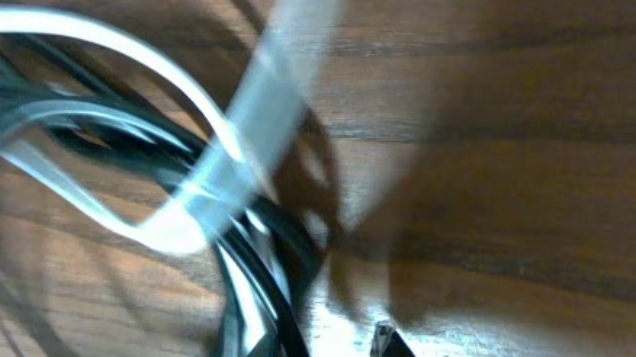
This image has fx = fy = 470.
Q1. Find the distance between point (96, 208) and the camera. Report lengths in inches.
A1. 5.0 inches.

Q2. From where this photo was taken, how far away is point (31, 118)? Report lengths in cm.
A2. 12.5 centimetres.

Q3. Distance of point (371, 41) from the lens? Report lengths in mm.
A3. 95 millimetres.

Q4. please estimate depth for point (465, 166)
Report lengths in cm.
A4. 9.3 centimetres.

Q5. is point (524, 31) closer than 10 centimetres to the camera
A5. Yes.

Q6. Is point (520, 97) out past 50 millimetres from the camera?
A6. Yes.

